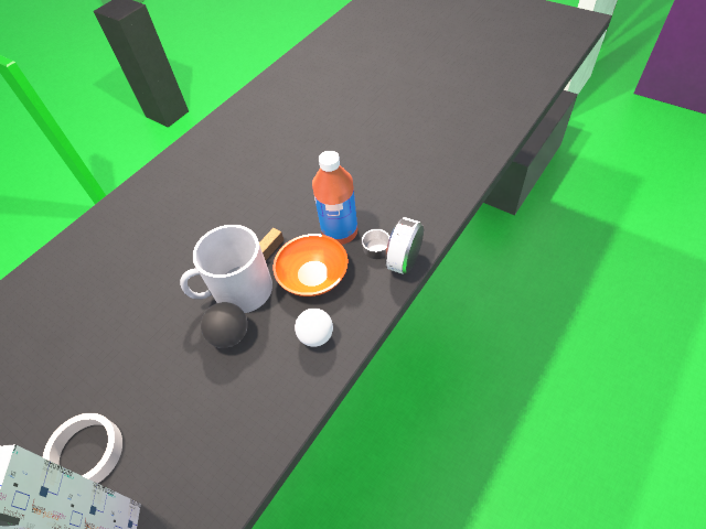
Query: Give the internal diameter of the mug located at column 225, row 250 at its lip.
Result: 9 cm
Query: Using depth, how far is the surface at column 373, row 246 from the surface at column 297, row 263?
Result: 13 cm
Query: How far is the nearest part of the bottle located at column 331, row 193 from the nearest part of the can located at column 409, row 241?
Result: 8 cm
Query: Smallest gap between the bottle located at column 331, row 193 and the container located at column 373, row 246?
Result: 2 cm
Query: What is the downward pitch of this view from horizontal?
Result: 54°
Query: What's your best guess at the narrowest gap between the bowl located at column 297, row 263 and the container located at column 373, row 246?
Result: 3 cm
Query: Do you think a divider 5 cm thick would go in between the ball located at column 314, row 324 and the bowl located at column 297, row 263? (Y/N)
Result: N
